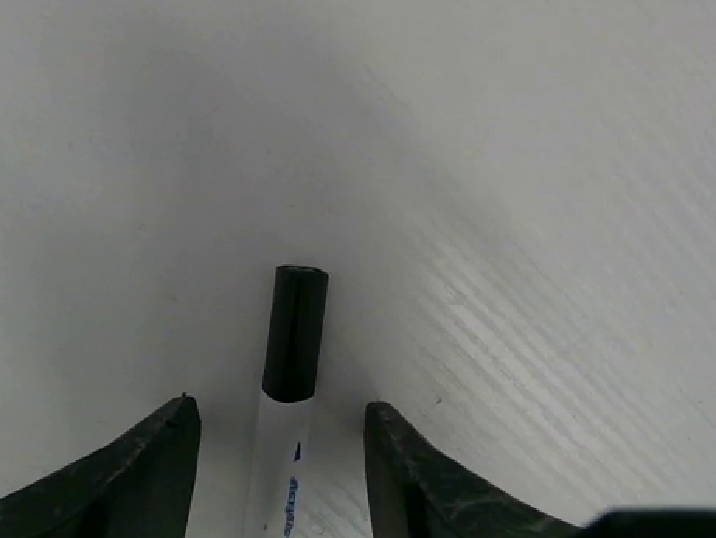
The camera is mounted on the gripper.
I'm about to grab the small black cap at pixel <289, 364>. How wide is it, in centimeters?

Approximately 1.2 centimetres

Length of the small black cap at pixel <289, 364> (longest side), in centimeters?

Approximately 3.1 centimetres

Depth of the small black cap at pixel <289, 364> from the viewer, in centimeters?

Approximately 14.0 centimetres

